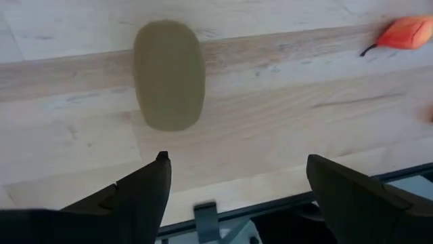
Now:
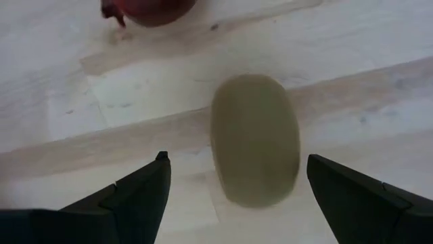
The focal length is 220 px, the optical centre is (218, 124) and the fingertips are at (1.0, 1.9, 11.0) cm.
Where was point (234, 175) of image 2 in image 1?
[154, 105]
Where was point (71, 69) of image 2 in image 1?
out of view
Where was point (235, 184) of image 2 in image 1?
[155, 113]
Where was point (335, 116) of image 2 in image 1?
[236, 69]
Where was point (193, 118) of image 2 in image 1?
[115, 59]
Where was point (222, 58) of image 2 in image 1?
[143, 3]
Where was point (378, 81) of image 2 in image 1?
[268, 44]
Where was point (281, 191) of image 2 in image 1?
[192, 118]
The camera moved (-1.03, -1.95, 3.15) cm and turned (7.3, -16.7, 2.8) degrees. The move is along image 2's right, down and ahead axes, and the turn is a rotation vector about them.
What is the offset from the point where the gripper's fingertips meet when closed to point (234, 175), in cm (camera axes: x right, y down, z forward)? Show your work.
In image 1: (154, 105)
Lens distortion: small
Corrected for the turn = (154, 105) rotated by (-7.3, 16.7, -2.8) degrees = (220, 135)
Shift in y = 135 - 175 = -40 px
Pixels from centre = 135 - 124 = 11 px
Depth = (focal length * move down - pixels from centre * move ahead) / shift = (220 * (-1.95) - 11 * 3.15) / (-40) = (-429 - 34.65) / (-40) = -463.65 / (-40) = 11.6 cm
Right of the camera = (x - centre x) * depth / focal length = (234 - 218) * 11.6 / 220 = 0.8 cm
Down from the camera = (y - centre y) * depth / focal length = (175 - 124) * 11.6 / 220 = 2.7 cm
From the fingertips = (right, down, depth) - fingertips = (0.8, 2.7, 11.6) - (1.0, 1.9, 11.0) = (-0.2, 0.8, 0.6) cm
Between the fingers? yes
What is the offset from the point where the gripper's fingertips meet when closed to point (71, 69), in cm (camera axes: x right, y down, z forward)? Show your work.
In image 1: out of view, so can't triangulate
Depth ~ 14.3 cm
Right of the camera = (x - centre x) * depth / focal length = (71 - 218) * 14.3 / 220 = -9.6 cm
Down from the camera = (y - centre y) * depth / focal length = (69 - 124) * 14.3 / 220 = -3.6 cm
From the fingertips = (right, down, depth) - fingertips = (-9.6, -3.6, 14.3) - (1.0, 1.9, 11.0) = (-10.6, -5.5, 3.3) cm
Between the fingers? no
